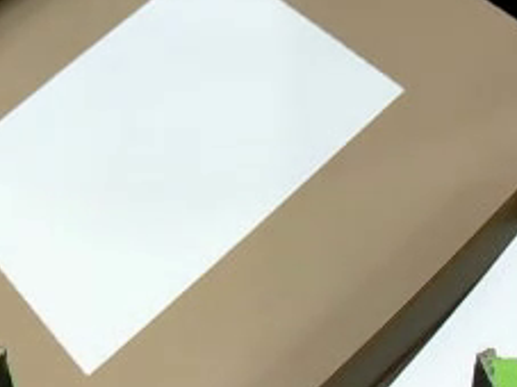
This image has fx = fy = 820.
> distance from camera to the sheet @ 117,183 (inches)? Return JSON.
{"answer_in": 23}
